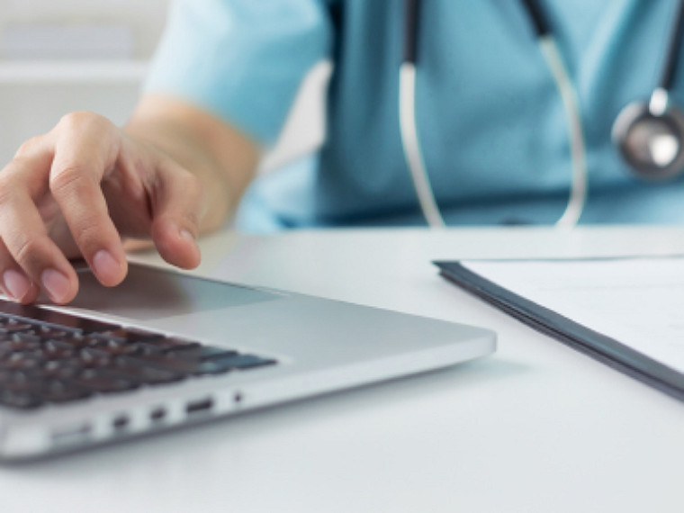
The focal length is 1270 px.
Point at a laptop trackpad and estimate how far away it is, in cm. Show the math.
Location: (161, 295)
Opposite edges: (78, 293), (280, 297)
Size in pixels = sqrt((280 - 78)^2 + (297 - 293)^2) = 202 px
True size: about 8.5 cm
Distance = focal length * true size / size in pixels = 1270 * 8.5 / 202 = 53.4 cm
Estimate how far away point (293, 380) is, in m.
0.417
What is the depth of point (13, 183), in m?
0.569
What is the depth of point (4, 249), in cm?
54.4
